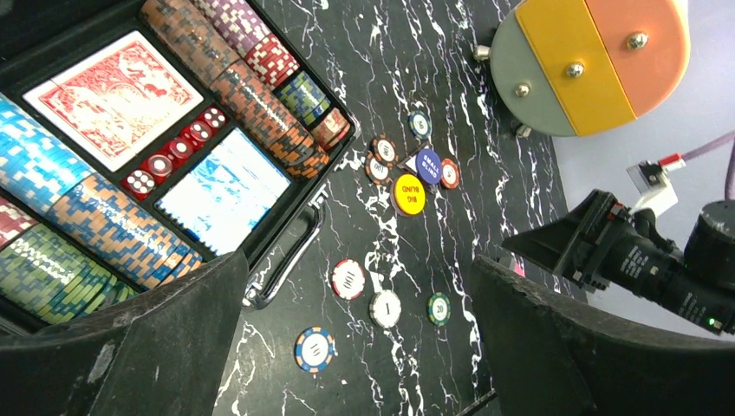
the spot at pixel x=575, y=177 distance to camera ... 780 mm.
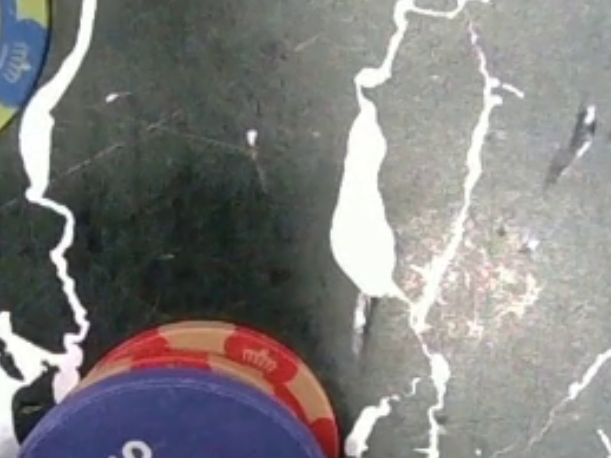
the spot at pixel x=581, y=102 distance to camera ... 140 mm.
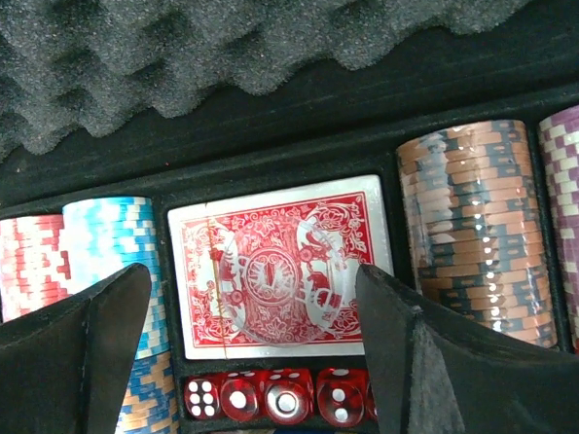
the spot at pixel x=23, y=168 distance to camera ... 186 mm.
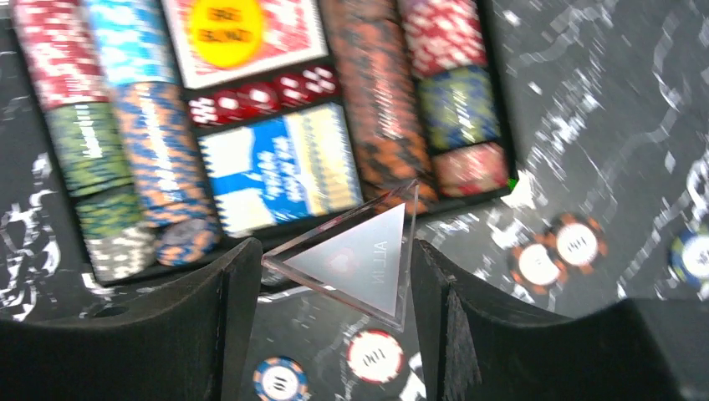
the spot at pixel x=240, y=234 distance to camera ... 237 mm.
